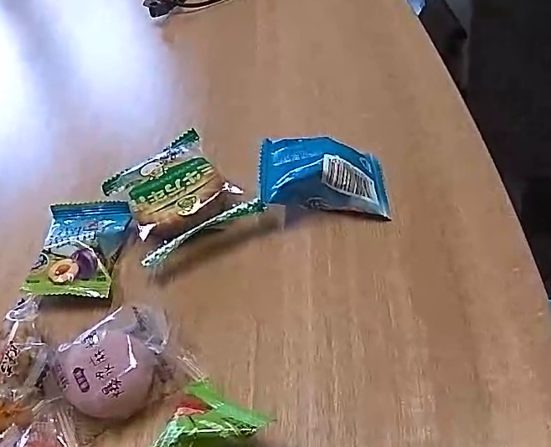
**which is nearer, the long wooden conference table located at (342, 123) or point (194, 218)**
Point (194, 218) is in front.

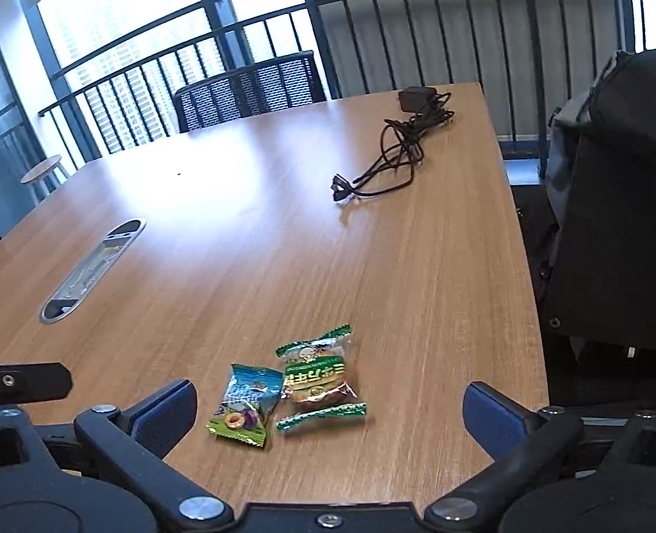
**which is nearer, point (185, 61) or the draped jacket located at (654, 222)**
The draped jacket located at (654, 222) is in front.

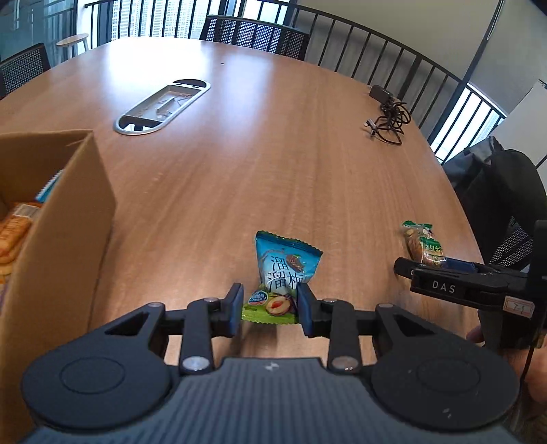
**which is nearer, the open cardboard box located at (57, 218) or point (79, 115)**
The open cardboard box located at (57, 218) is in front.

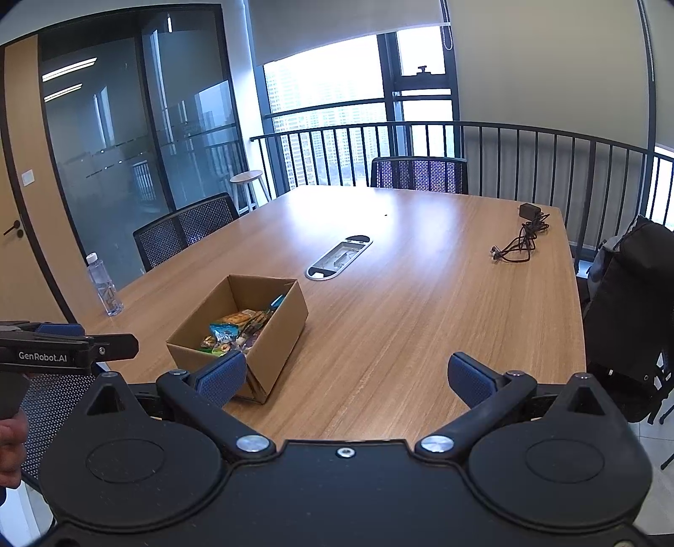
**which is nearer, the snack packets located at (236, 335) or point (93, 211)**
The snack packets located at (236, 335) is in front.

